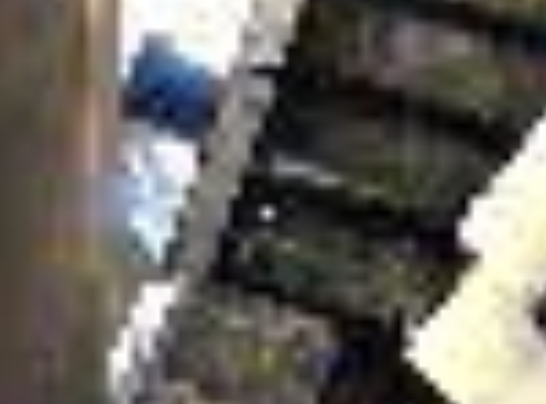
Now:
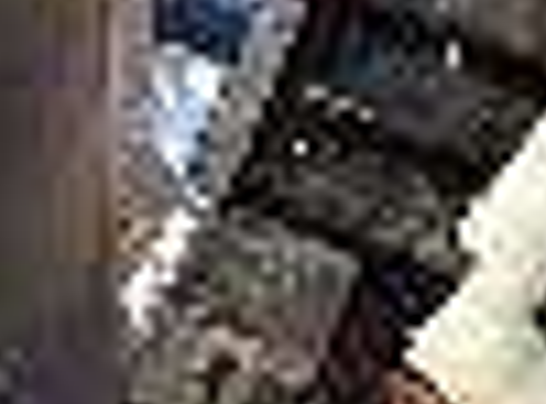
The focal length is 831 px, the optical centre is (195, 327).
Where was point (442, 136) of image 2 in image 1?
[410, 202]
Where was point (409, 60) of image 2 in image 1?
[374, 127]
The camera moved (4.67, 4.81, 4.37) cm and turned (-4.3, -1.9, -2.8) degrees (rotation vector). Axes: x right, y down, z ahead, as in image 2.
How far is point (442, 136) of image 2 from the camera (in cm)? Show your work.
Same point in image 1: (410, 202)
Lens distortion: too large to triangulate
Depth ≈ 343.5 cm
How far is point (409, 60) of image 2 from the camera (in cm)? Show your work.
Same point in image 1: (374, 127)
Lens distortion: too large to triangulate
Depth ≈ 340.0 cm
